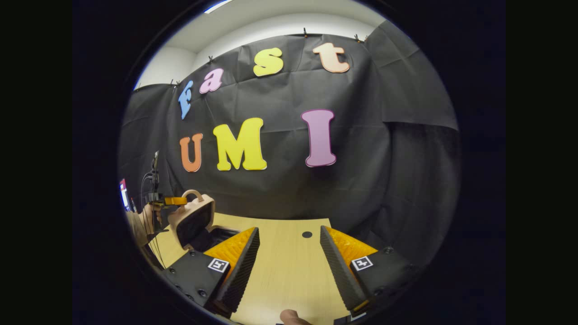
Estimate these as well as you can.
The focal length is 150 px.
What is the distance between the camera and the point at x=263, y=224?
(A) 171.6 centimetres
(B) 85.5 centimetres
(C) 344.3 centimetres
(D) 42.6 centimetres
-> (B)
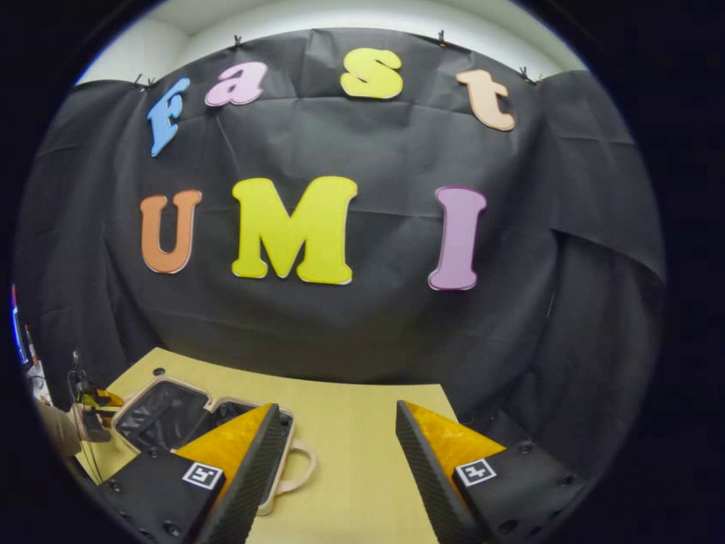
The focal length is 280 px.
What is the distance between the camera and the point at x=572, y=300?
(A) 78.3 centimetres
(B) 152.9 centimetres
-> (A)
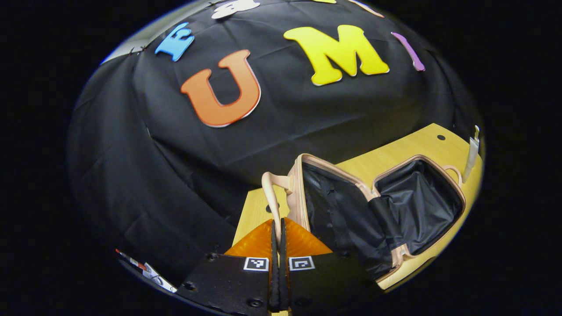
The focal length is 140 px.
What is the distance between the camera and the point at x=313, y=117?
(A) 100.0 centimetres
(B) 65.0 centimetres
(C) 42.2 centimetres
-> (C)
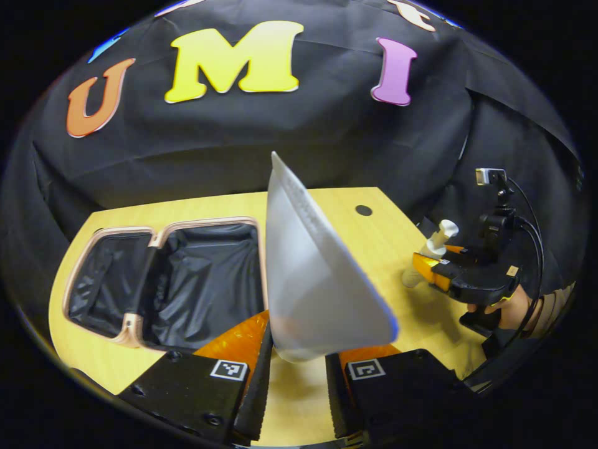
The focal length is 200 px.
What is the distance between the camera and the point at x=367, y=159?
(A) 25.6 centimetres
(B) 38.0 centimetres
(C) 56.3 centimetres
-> (C)
